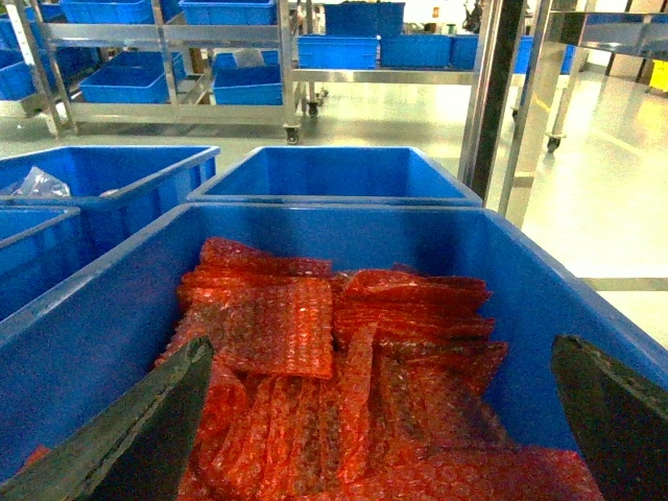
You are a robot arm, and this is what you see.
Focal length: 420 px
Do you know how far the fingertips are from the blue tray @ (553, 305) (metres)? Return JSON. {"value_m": 0.237}
